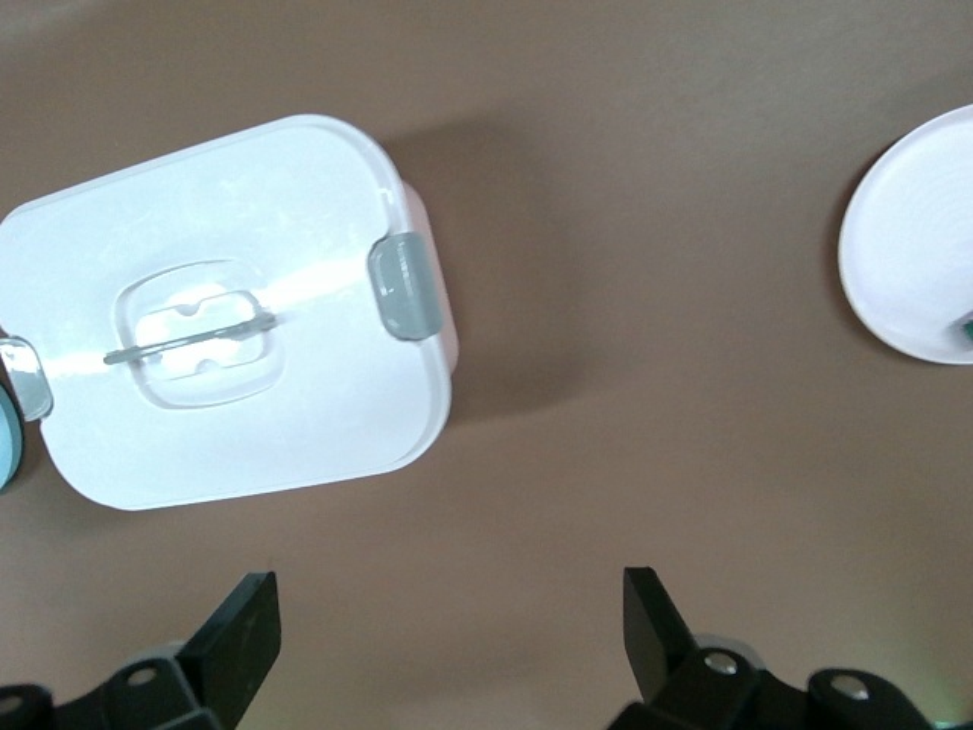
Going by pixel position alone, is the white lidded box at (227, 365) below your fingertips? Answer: No.
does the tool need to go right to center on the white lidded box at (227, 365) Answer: No.
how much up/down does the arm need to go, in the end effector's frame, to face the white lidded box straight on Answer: Up 3.2 centimeters.
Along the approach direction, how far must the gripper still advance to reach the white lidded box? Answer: 25.3 centimeters.
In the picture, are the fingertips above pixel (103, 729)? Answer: Yes.
